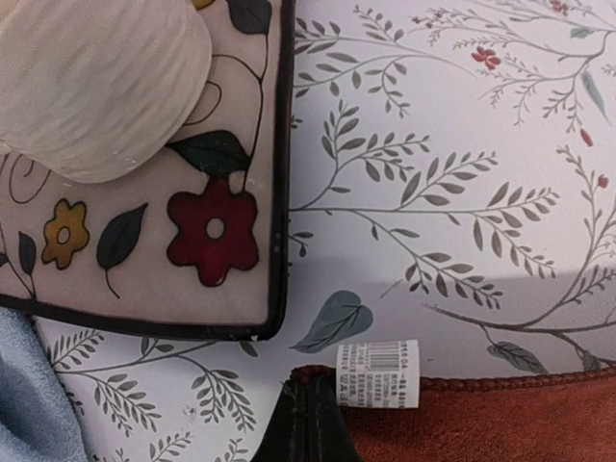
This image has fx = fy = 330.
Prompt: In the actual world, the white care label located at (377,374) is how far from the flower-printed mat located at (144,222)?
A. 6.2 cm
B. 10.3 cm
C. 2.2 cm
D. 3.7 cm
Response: B

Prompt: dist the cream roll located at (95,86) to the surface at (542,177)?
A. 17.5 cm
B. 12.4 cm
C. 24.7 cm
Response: A

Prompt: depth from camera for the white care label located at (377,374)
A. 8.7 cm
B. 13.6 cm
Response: A

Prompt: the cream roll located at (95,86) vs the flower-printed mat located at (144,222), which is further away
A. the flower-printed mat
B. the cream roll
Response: A

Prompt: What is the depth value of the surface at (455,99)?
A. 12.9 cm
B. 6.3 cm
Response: A

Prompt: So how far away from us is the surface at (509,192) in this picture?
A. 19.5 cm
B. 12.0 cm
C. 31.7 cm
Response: B

